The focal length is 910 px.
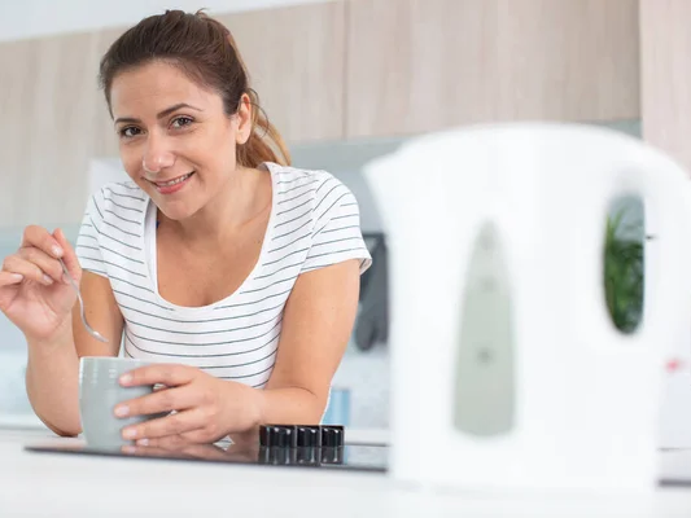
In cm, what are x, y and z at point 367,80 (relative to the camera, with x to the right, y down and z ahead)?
(7, -59, 303)

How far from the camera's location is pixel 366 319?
3.31 metres

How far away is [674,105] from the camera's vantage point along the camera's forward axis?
248 centimetres

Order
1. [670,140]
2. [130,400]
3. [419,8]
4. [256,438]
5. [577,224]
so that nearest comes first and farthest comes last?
[577,224] < [130,400] < [256,438] < [670,140] < [419,8]

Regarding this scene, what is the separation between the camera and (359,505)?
0.42 m

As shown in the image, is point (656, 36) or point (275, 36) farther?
point (275, 36)

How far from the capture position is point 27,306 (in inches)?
42.0

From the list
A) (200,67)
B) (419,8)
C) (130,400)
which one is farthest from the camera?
(419,8)

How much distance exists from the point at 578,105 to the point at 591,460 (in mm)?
2465

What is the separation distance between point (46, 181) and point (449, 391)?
330 centimetres

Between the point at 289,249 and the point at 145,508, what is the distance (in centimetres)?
97

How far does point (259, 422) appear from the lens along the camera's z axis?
1024 millimetres

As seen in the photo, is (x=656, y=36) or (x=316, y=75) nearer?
(x=656, y=36)

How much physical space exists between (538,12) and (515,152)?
255cm

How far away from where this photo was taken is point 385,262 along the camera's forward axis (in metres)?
3.26

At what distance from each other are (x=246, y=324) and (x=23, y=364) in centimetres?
283

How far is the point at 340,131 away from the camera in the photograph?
10.0ft

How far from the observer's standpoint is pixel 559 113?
280cm

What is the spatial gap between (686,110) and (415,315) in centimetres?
221

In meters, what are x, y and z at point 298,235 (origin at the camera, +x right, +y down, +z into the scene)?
(-0.07, -0.04, 1.38)

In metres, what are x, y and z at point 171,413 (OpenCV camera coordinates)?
(-0.17, 0.15, 0.89)

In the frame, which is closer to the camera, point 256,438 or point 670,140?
point 256,438

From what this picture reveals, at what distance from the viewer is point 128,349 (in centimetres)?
149
